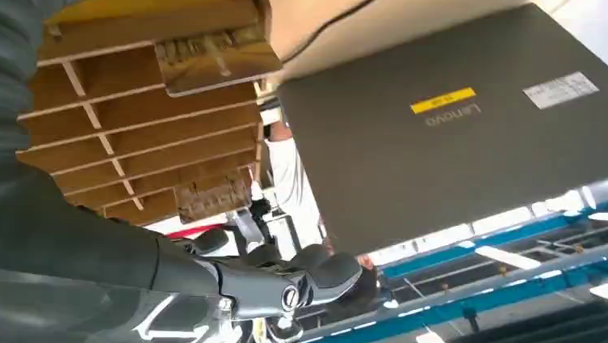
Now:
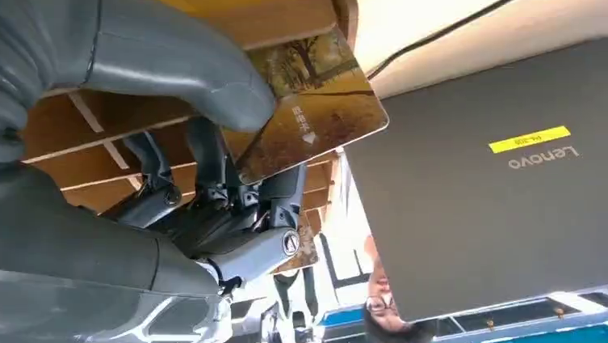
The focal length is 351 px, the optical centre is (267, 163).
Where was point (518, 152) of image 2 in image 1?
[434, 111]
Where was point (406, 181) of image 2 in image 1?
[340, 143]
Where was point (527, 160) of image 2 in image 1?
[441, 118]
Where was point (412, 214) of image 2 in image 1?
[345, 172]
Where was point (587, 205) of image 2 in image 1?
[486, 152]
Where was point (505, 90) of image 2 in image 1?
[424, 58]
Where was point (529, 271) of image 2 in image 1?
[441, 210]
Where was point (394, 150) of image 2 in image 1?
[330, 117]
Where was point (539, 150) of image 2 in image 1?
[451, 108]
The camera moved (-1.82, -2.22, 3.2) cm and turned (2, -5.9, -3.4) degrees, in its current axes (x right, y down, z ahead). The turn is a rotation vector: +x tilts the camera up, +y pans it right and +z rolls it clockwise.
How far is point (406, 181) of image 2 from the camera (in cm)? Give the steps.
Same point in image 1: (340, 143)
Lens distortion: small
Corrected for the turn = (340, 143) rotated by (-2, 5.9, 3.4) degrees = (379, 160)
Parallax in x = 379 - 406 = -27 px
Pixels from centre = 379 - 267 = 112 px
Depth = (focal length * move right - pixels from centre * move ahead) / parallax = (351 * (-1.82) - 112 * 3.2) / (-27) = (-638.82 - 358.4) / (-27) = -997.22 / (-27) = 36.9 cm
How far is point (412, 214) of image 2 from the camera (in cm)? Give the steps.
Same point in image 1: (345, 172)
Lens distortion: small
Corrected for the turn = (345, 172) rotated by (-2, 5.9, 3.4) degrees = (383, 191)
Parallax in x = 383 - 412 = -29 px
Pixels from centre = 383 - 267 = 116 px
Depth = (focal length * move right - pixels from centre * move ahead) / parallax = (351 * (-1.82) - 116 * 3.2) / (-29) = (-638.82 - 371.2) / (-29) = -1010.02 / (-29) = 34.8 cm
